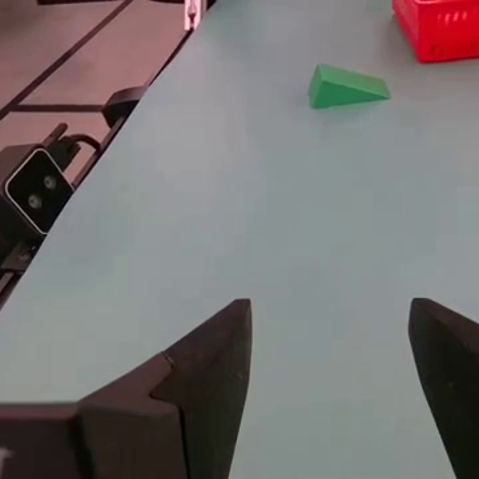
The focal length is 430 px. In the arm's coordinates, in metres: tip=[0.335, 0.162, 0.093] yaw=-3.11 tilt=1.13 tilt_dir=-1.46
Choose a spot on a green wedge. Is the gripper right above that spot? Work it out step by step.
Green wedge: pixel (347, 87)
Going straight down, the gripper lands at: (352, 443)
Gap right in the image ≈ 0.022 m
Gap up in the image ≈ 0.258 m
Image right, in the arm's axes = (cos(yaw), sin(yaw)) = (cos(-3.11), sin(-3.11)) = (-1.000, -0.032)
Image up, in the arm's axes = (-sin(yaw), cos(yaw)) = (0.032, -1.000)
Move = gap right × image right + gap up × image up = 0.022 × (-1.000, -0.032) + 0.258 × (0.032, -1.000) = (-0.014, -0.259) m
New position = tip + move = (0.335, 0.162) + (-0.014, -0.259) = (0.321, -0.097) m
Length of the move = √((-0.014)² + (-0.259)²) = 0.259 m
Lined up (within 0.02 m)? 0.259 ≥ 0.02, so no
